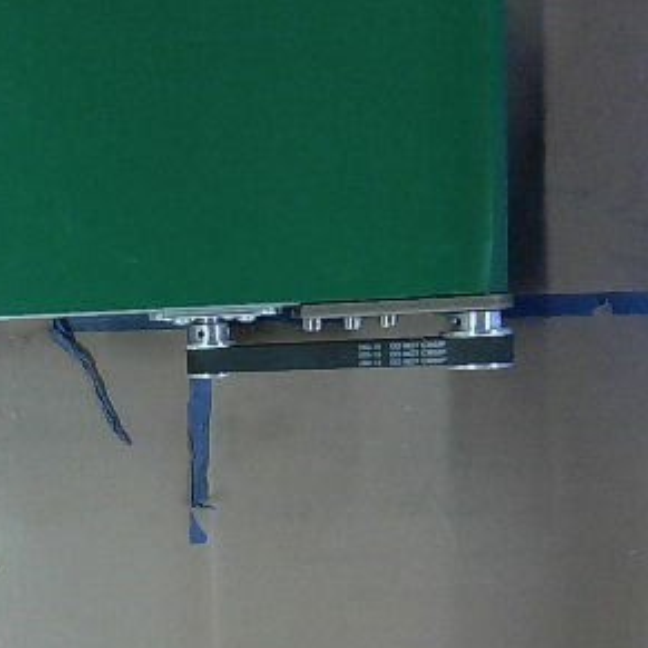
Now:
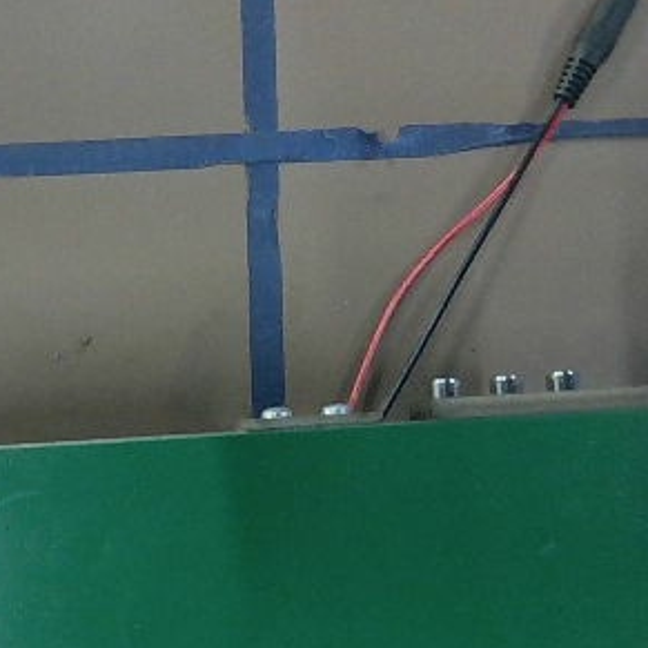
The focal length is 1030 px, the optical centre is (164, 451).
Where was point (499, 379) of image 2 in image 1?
out of view
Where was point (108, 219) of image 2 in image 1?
out of view
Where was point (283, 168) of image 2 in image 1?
out of view
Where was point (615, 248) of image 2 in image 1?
out of view
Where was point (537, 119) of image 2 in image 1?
out of view
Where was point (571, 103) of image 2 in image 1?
out of view
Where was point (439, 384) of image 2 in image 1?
out of view
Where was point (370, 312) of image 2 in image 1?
out of view
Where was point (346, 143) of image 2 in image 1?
out of view
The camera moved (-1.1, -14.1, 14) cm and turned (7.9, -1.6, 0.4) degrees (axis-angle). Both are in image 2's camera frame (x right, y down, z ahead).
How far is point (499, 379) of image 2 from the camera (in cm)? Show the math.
Same point in image 1: out of view, so can't triangulate
Depth by eye: about 30.6 cm
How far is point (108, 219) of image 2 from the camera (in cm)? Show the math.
Same point in image 1: out of view, so can't triangulate
Depth by eye: about 31.0 cm
